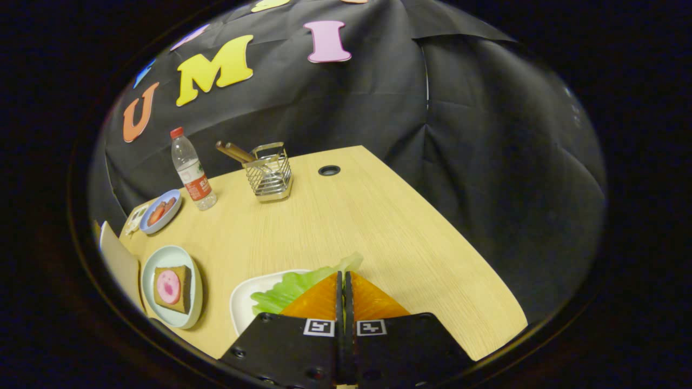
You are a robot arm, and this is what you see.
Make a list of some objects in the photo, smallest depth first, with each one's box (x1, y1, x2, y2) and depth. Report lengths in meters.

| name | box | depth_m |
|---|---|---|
| white plate | [229, 269, 310, 336] | 0.138 |
| metal wire basket | [242, 142, 293, 202] | 0.307 |

